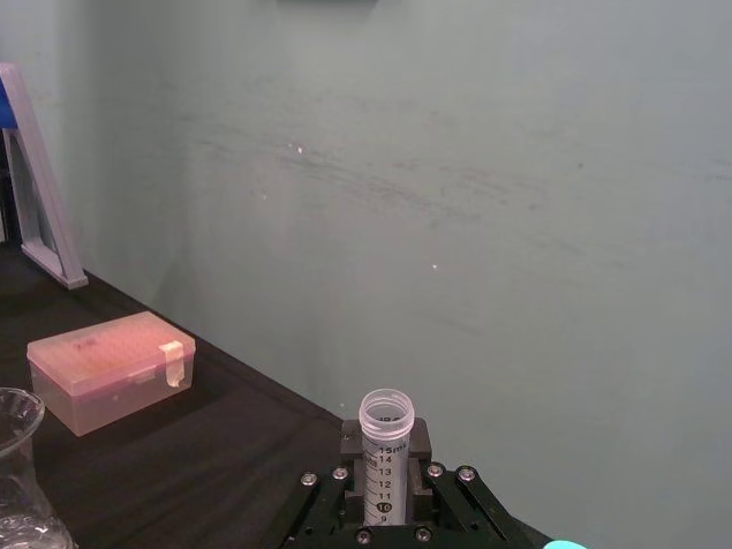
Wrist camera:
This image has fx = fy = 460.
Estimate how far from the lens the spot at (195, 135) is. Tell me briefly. 97.2 centimetres, roughly.
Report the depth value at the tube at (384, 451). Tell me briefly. 14.2 centimetres from the camera.
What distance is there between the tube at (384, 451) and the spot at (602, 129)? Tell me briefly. Roughly 57.6 centimetres.
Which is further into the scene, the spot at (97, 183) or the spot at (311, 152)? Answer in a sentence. The farther one is the spot at (97, 183).
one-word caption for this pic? Labware
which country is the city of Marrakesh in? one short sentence Marrakesh is in Morocco.
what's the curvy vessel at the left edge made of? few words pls Clear glass or plastic
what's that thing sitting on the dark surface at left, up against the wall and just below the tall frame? It's a translucent pinkish box with a lid and a strip of tape on it.
